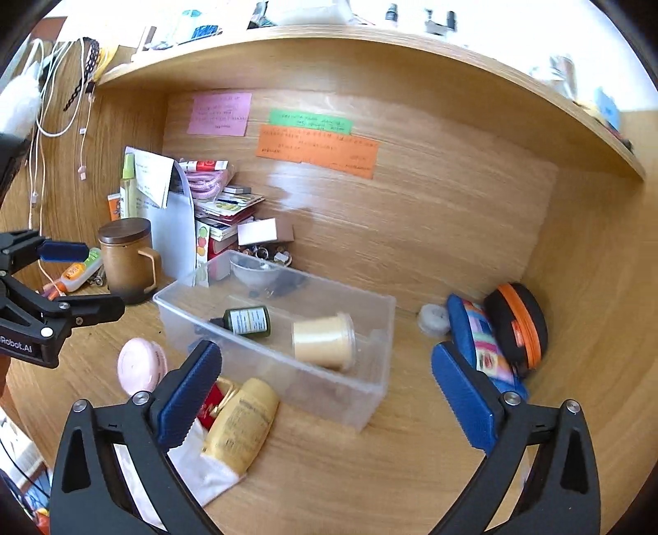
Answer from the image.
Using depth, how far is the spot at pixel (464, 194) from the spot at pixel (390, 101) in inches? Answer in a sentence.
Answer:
The distance is about 7 in.
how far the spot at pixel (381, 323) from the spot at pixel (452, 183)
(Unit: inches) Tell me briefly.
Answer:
Approximately 10 in.
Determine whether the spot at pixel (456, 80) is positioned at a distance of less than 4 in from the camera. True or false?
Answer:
false
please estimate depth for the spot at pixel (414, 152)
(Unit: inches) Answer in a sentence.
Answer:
I'd say 14 in.
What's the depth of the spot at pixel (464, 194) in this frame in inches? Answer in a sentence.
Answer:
I'd say 14 in.
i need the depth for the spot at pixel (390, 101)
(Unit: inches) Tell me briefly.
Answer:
12 in, roughly.
